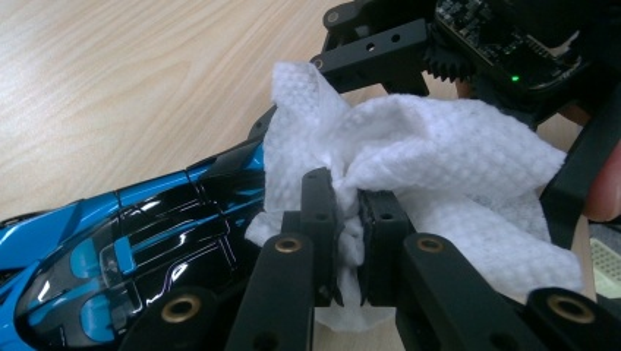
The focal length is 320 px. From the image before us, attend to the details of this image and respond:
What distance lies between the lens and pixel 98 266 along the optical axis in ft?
0.311

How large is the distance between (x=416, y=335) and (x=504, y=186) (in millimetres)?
44

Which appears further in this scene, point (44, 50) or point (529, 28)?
point (44, 50)

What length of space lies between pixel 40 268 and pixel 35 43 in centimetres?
15.5

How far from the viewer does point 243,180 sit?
0.340 ft

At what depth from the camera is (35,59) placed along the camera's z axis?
0.576 ft

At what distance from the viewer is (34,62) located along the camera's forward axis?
0.571 ft

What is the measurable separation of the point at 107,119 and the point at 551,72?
18.5cm

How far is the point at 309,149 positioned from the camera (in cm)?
9.9

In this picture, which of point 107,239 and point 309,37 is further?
point 309,37

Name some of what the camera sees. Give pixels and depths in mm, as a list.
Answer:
- toy car [138, 234]: 95 mm

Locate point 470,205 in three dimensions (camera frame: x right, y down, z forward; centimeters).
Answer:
(4.3, 0.8, 8.5)

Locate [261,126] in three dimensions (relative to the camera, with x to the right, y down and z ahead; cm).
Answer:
(-2.0, -2.0, 13.2)

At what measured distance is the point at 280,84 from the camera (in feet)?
0.344

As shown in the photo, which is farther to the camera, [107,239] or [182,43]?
[182,43]

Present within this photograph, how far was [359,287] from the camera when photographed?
81mm

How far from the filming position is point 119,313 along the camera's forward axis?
0.293 ft

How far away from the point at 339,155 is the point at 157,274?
0.063 metres
